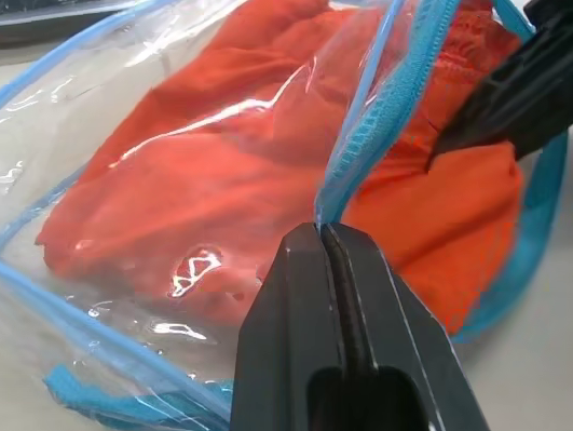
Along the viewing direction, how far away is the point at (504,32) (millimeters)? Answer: 176 mm
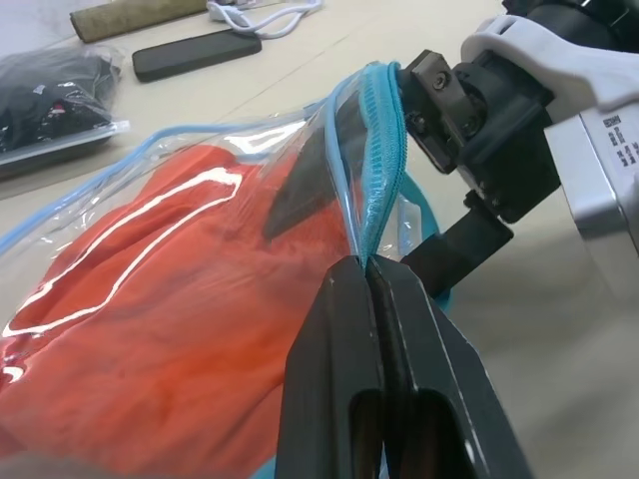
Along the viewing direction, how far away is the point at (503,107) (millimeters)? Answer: 136 mm
